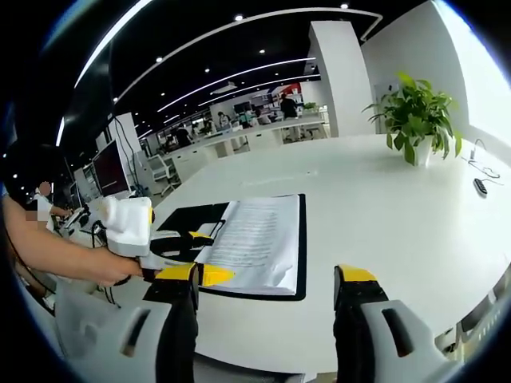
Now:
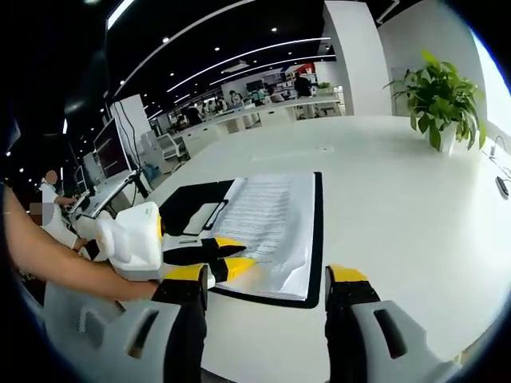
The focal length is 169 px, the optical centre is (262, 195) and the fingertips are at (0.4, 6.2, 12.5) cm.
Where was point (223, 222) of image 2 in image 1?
[222, 237]
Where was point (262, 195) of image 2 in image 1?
[254, 214]
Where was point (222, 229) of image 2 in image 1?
[221, 243]
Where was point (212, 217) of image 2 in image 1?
[213, 234]
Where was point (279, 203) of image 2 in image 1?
[269, 221]
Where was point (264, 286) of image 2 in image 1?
[259, 284]
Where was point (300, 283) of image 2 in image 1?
[290, 281]
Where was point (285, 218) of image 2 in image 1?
[274, 232]
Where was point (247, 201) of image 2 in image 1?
[242, 220]
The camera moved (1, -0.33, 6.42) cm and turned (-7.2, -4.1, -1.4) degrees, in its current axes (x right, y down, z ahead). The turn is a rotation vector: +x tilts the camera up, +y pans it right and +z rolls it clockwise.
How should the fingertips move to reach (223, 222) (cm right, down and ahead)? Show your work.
Same point in image 1: (222, 237)
Lens distortion: too large to triangulate
Depth by eye ≈ 32.0 cm
Right of the camera ≈ -7.5 cm
Down from the camera ≈ 5.3 cm
Offset = (right, down, depth) − fingertips = (-7.5, 5.3, 32.0) − (0.4, 6.2, 12.5) = (-7.9, -0.9, 19.5) cm
Is that point where the fingertips would close? no
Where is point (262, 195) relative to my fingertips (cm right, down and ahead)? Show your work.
Same point in image 1: (254, 214)
Lens distortion: small
Without the rotation = (254, 214) rotated by (7.2, 4.1, 1.4) degrees = (266, 193)
Disparity in x = 266 − 262 = 4 px, too small to triangulate
Depth by eye ≈ 36.6 cm
Right of the camera = (x − centre x) × depth ÷ focal length = (262 − 262) × 36.6 ÷ 169 = 0.0 cm
Down from the camera = (y − centre y) × depth ÷ focal length = (195 − 195) × 36.6 ÷ 169 = 0.0 cm
Offset = (right, down, depth) − fingertips = (0.0, 0.0, 36.6) − (0.4, 6.2, 12.5) = (-0.4, -6.2, 24.1) cm
Is that point where the fingertips would close? no
